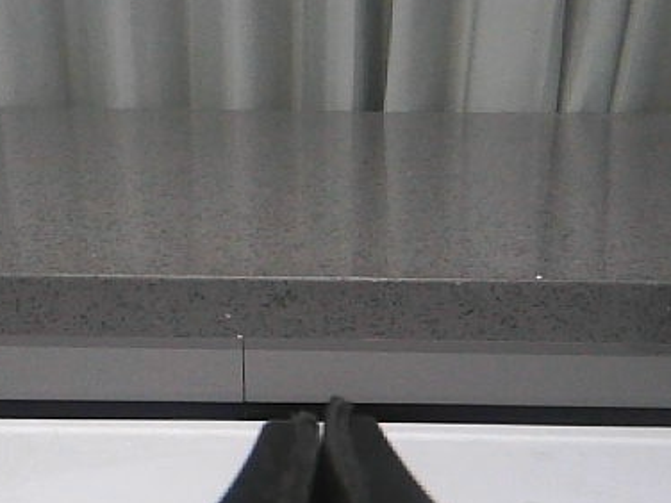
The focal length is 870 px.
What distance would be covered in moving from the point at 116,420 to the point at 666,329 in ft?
1.103

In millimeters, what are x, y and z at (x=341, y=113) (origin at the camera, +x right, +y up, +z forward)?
(8, 171, 1085)

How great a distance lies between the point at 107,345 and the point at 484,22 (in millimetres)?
712

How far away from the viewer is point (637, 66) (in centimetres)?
108.8

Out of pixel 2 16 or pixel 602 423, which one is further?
pixel 2 16

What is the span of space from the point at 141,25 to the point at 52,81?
5.48 inches

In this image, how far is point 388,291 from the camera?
1.673ft

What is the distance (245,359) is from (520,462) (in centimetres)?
17.3

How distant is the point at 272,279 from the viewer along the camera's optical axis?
508mm

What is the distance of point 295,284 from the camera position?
50.9 centimetres

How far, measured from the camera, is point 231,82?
110.2 cm

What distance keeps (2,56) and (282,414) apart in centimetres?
72.7

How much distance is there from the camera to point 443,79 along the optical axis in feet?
3.671

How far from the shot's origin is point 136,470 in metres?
0.486

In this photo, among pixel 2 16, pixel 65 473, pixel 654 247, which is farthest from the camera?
pixel 2 16

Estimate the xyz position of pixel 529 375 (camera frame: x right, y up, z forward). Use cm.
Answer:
(11.8, -7.6, 53.6)

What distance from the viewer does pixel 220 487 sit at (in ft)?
1.545

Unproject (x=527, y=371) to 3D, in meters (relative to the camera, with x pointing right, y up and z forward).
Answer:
(0.117, -0.074, 0.536)

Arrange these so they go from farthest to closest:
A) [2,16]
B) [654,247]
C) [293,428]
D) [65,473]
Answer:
[2,16] → [654,247] → [65,473] → [293,428]

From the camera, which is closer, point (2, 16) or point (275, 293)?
point (275, 293)

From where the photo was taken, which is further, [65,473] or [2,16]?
[2,16]

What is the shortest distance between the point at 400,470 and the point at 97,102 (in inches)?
42.81

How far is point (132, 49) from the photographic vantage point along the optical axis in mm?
1078
